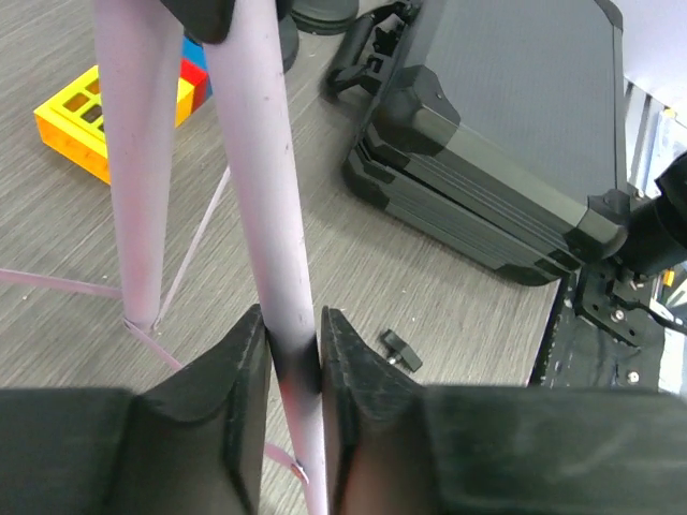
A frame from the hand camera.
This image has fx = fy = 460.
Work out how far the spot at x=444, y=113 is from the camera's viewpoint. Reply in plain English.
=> From the viewpoint of this photo, the spot at x=444, y=113 is 31.6 centimeters away.
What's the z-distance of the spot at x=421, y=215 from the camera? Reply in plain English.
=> In this image, the depth of the spot at x=421, y=215 is roughly 38.0 centimeters.
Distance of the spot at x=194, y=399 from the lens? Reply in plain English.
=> Looking through the camera, the spot at x=194, y=399 is about 7.3 centimeters away.
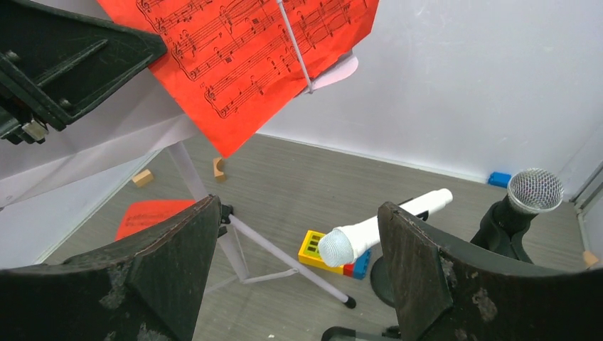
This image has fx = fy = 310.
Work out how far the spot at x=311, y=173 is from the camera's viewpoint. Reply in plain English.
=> From the viewpoint of this photo, the spot at x=311, y=173 is 83.8 centimeters away.
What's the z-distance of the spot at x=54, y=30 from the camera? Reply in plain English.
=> In this image, the depth of the spot at x=54, y=30 is roughly 16.8 centimeters.
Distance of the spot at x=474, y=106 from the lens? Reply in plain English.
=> Looking through the camera, the spot at x=474, y=106 is about 66.8 centimeters away.
